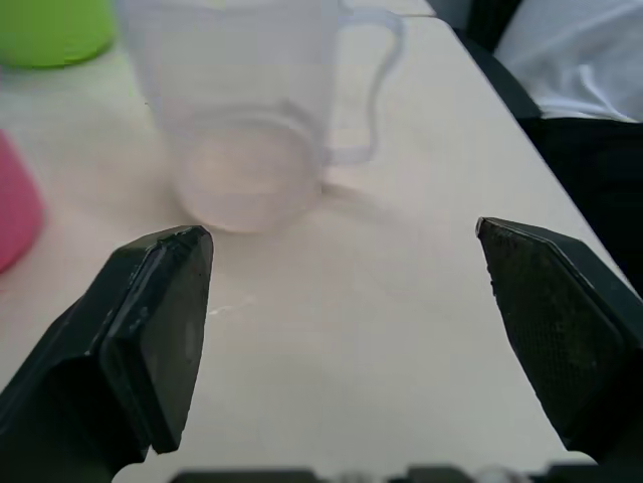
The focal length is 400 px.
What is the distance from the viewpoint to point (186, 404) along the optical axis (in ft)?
0.239

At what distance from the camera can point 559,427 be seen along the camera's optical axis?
0.067 m

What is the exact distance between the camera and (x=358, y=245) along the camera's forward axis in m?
0.200

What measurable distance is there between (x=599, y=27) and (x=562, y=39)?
0.137ft

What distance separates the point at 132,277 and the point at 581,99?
0.627 metres

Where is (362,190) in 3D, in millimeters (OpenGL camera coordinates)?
(23, 26, -224)

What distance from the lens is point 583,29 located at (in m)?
0.510

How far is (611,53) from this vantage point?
50.0 cm

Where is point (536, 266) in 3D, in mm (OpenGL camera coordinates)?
(40, -5, -74)

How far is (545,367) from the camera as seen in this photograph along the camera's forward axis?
0.233ft

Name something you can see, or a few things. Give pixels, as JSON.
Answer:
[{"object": "cup", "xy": [252, 131]}]

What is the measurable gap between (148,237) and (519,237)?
2.94 inches

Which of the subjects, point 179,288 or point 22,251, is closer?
point 179,288

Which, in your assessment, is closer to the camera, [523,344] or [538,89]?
[523,344]

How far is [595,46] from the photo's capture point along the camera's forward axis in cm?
50.6

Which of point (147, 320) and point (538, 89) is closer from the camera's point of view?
point (147, 320)

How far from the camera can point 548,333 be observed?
2.76 inches
